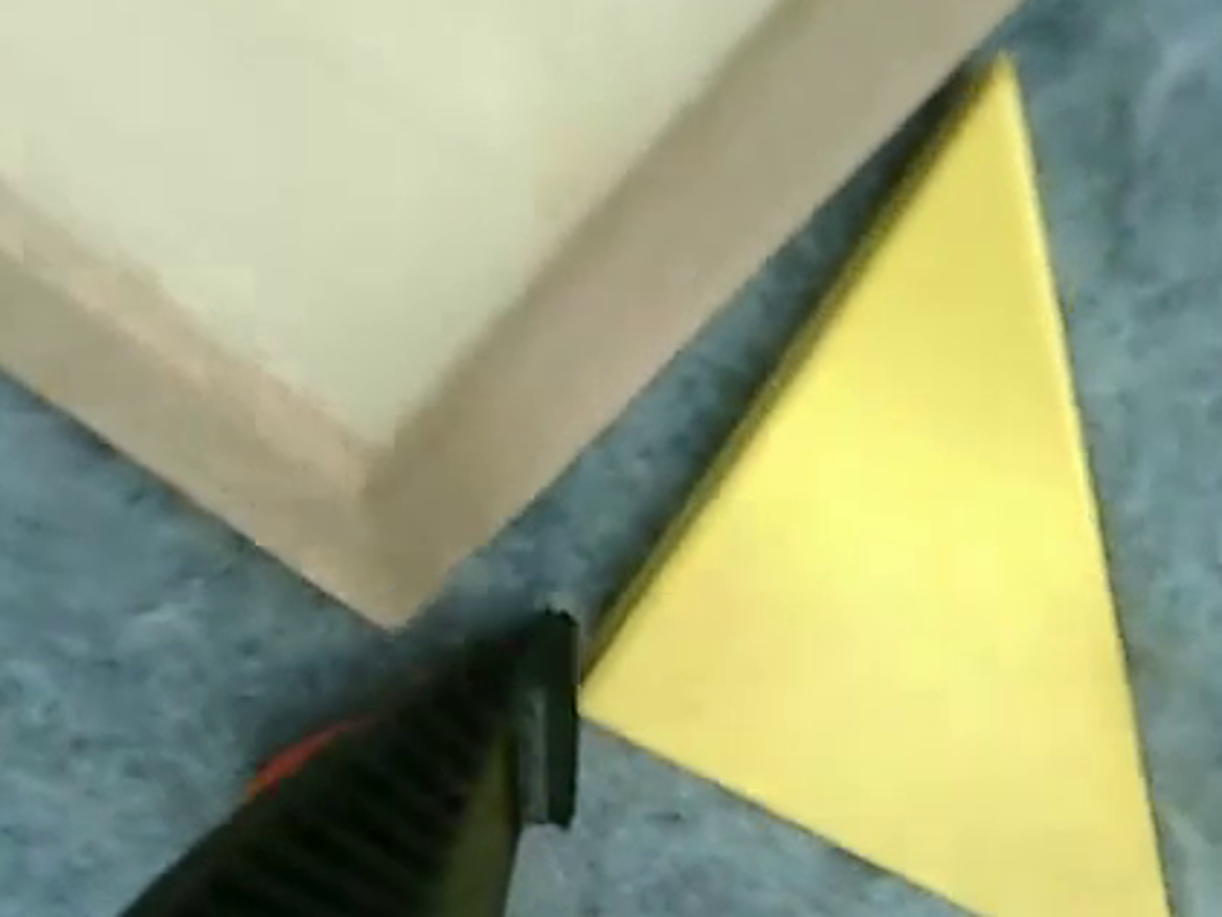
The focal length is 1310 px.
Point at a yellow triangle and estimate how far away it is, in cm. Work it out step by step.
Pixel: (869, 639)
Opposite edges: (615, 619), (1098, 531)
Apparent span = √((1098 − 615)² + (619 − 531)²) = 491 px
True span ≈ 4.4 cm
Distance from the camera = focal length × true span ÷ apparent span = 1310 × 4.4 ÷ 491 = 11.7 cm
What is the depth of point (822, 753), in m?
0.125
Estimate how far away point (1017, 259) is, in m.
0.101
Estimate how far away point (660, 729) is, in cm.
12.6
